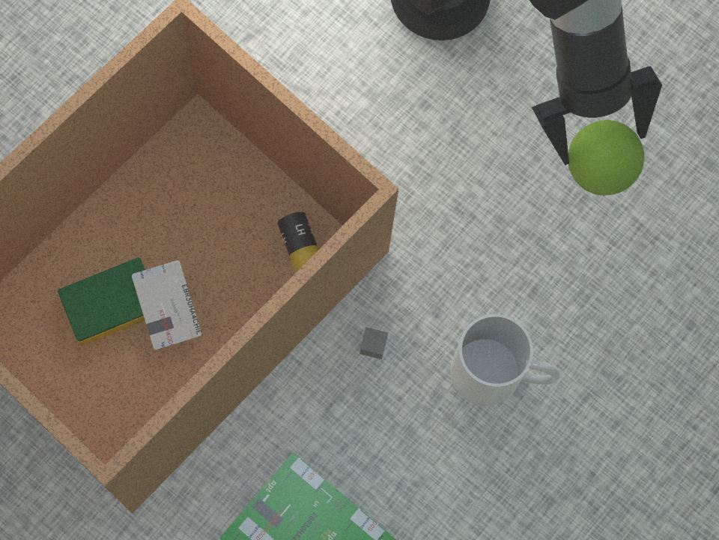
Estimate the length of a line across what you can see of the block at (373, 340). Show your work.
Physical size ≈ 2.9 cm
Edges: (370, 356), (376, 330)
Size in the image = sqrt((376 - 370)^2 + (356 - 330)^2) = 27 px
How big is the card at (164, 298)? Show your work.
Physical size ≈ 8.5 cm
Edges: (155, 267), (178, 342)
Size in the image = sqrt((178 - 155)^2 + (342 - 267)^2) = 78 px
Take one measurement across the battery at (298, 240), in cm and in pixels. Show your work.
Physical size ≈ 3.2 cm
Edges: (285, 245), (312, 235)
Size in the image = sqrt((312 - 285)^2 + (245 - 235)^2) = 29 px
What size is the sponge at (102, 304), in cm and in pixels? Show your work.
Physical size ≈ 7.8 cm
Edges: (68, 318), (135, 291)
Size in the image = sqrt((135 - 68)^2 + (318 - 291)^2) = 72 px
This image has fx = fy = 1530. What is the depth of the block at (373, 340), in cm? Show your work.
Depth = focal length * physical size / size in the image = 1530 * 2.9 / 27 = 164.3 cm
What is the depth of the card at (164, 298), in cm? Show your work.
Depth = focal length * physical size / size in the image = 1530 * 8.5 / 78 = 166.7 cm
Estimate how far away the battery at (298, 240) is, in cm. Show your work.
Depth = focal length * physical size / size in the image = 1530 * 3.2 / 29 = 168.8 cm
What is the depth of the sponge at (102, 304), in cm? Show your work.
Depth = focal length * physical size / size in the image = 1530 * 7.8 / 72 = 165.8 cm
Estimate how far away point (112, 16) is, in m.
1.781
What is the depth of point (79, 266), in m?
1.696
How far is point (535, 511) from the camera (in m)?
1.640
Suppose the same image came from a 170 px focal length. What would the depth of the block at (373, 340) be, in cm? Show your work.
Depth = focal length * physical size / size in the image = 170 * 2.9 / 27 = 18.3 cm
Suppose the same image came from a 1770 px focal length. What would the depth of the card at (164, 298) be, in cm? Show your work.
Depth = focal length * physical size / size in the image = 1770 * 8.5 / 78 = 192.9 cm
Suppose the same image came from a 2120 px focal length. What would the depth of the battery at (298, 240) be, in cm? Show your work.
Depth = focal length * physical size / size in the image = 2120 * 3.2 / 29 = 233.9 cm
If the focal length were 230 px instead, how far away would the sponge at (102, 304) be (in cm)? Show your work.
Depth = focal length * physical size / size in the image = 230 * 7.8 / 72 = 24.9 cm
